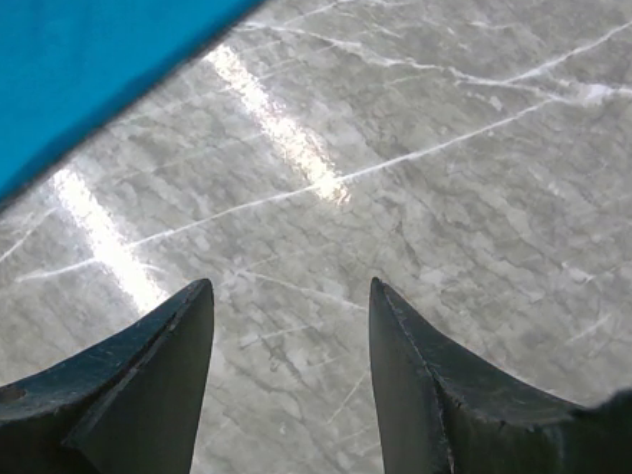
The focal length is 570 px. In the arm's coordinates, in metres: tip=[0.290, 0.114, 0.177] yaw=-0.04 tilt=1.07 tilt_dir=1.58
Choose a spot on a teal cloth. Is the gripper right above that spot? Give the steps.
Teal cloth: at (12, 12)
Going straight down, the gripper lands at: (331, 316)
Offset right in the image ≈ -0.206 m
Offset up in the image ≈ 0.194 m
Image right, in the arm's axes = (cos(yaw), sin(yaw)) = (cos(-0.04), sin(-0.04)) = (0.999, -0.040)
Image up, in the arm's axes = (-sin(yaw), cos(yaw)) = (0.040, 0.999)
Move = offset right × image right + offset up × image up = -0.206 × (0.999, -0.040) + 0.194 × (0.040, 0.999) = (-0.198, 0.202) m
Goal = tip + move = (0.290, 0.114) + (-0.198, 0.202) = (0.092, 0.316) m
Length of the move = √((-0.198)² + 0.202²) = 0.283 m
Lined up (within 0.02 m)? 0.283 ≥ 0.02, so no
